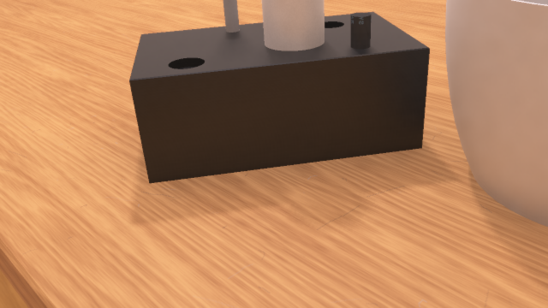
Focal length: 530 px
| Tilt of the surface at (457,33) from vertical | 3° |
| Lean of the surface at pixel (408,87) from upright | 0° |
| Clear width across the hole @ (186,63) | 0.7 inches |
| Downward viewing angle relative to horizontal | 27° |
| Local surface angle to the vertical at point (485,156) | 18° |
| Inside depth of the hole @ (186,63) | 0.2 inches |
